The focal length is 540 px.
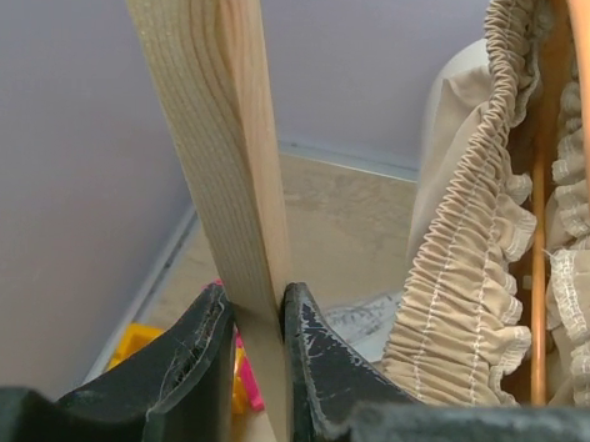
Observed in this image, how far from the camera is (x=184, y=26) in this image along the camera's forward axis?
0.262 ft

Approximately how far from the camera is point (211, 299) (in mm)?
123

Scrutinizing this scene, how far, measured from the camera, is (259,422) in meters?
0.537

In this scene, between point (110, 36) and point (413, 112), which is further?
point (413, 112)

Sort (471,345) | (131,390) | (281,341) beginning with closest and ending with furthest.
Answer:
(131,390), (281,341), (471,345)

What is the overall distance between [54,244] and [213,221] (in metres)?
0.468

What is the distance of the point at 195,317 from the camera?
0.113 metres

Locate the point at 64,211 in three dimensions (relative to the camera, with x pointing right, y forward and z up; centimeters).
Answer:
(-22.8, 52.7, 1.0)

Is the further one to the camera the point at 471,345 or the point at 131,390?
the point at 471,345

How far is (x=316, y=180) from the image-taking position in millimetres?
732

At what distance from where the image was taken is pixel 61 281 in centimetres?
54.6

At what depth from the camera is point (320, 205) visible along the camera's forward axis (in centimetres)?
70.5

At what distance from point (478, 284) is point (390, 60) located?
497mm

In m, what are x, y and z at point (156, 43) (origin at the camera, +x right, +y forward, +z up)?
(-0.022, 0.083, 0.028)

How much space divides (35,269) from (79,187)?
0.296 feet

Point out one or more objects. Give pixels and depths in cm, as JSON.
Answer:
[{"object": "wooden rack post", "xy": [208, 86], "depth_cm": 8.7}]

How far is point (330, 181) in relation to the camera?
728mm

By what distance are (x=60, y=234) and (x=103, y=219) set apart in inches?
2.50
